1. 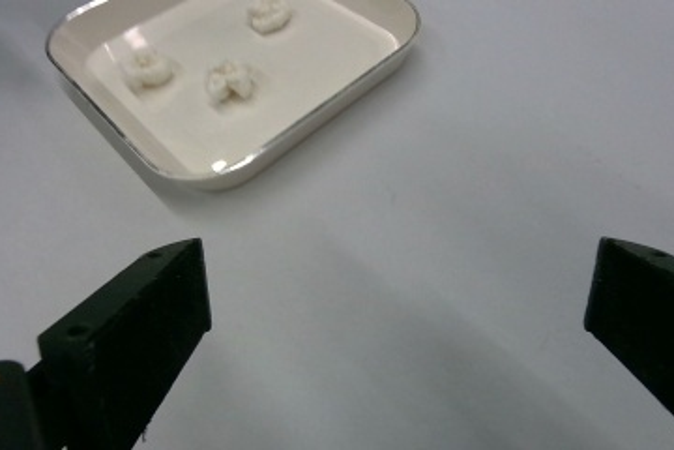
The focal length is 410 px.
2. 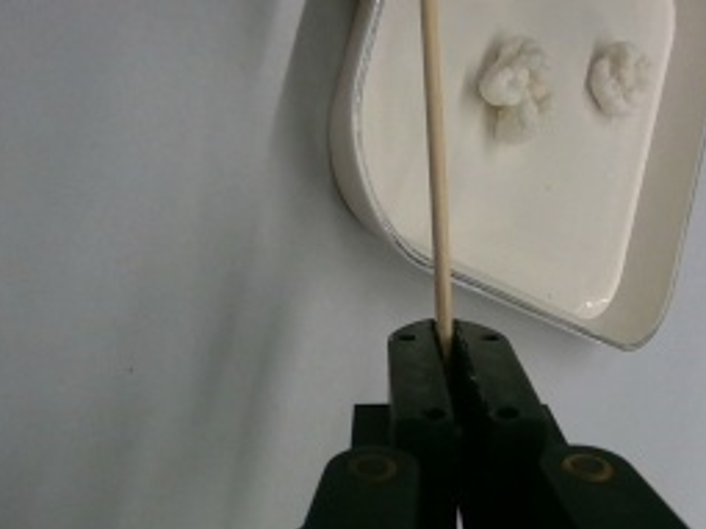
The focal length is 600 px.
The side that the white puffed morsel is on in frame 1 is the left.
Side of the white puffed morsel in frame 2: right.
